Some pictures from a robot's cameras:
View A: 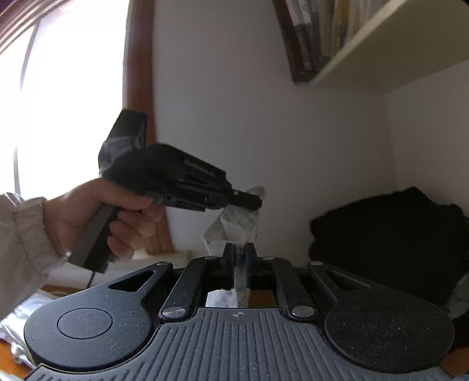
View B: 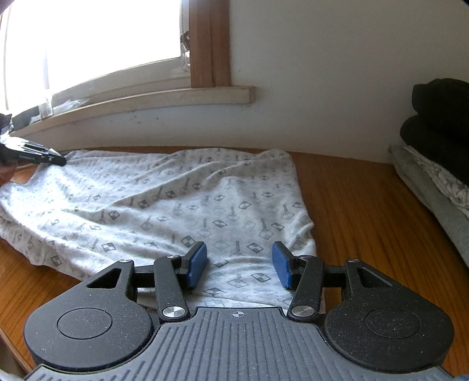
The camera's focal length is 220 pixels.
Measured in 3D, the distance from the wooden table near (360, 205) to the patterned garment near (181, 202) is 21.3 cm.
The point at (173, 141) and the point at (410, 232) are 40.5 cm apart.
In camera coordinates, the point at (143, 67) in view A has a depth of 44.5 cm.
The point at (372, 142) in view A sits 44.4 cm from the camera.
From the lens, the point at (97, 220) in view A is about 19.9 cm away.
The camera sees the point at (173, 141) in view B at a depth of 39.0 cm.
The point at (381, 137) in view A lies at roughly 43.9 cm from the camera.
